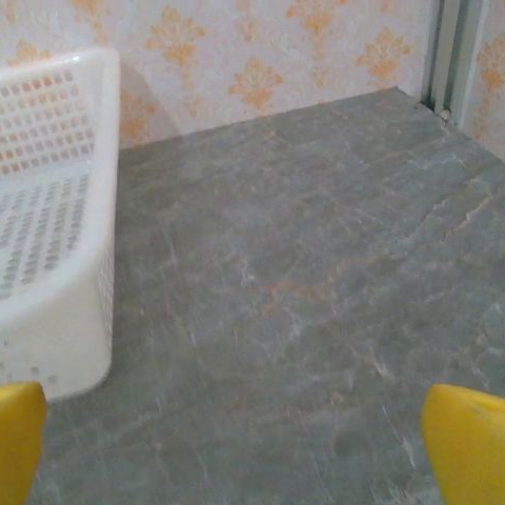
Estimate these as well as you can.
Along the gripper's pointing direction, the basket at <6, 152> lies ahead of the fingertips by 0.346 m.
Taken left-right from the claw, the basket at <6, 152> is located 0.231 m to the left.
